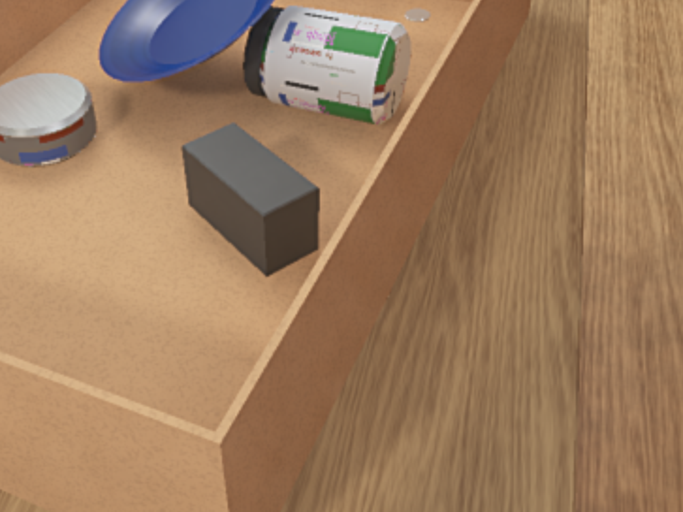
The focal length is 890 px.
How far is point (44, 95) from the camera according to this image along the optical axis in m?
0.66

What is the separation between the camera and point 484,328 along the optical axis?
21.40 inches

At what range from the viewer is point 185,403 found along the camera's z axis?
49.1 centimetres

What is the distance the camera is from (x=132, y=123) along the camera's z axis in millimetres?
692

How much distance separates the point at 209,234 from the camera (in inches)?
23.47

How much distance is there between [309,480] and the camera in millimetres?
462

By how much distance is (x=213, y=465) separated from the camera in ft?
1.14

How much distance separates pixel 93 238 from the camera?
591 mm

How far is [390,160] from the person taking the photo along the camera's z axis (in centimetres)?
47.3
